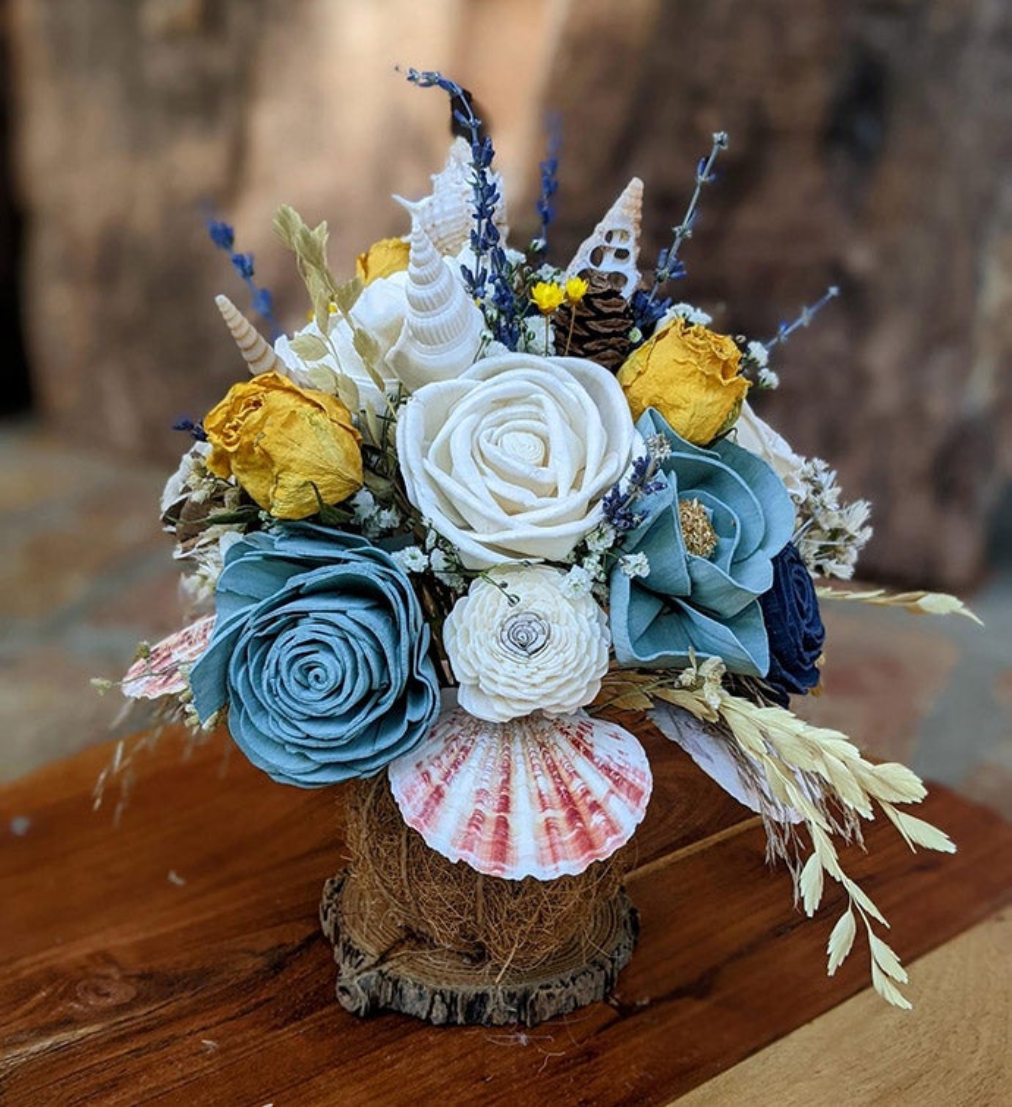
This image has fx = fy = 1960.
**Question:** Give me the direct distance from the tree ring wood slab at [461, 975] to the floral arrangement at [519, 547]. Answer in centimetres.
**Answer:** approx. 13.6 centimeters

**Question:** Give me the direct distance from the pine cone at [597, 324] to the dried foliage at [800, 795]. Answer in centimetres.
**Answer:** approx. 14.9 centimeters

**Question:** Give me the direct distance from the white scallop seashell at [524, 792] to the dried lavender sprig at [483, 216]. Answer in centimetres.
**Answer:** approx. 16.2 centimeters

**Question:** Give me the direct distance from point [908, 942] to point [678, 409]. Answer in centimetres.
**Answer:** approx. 20.4 centimeters

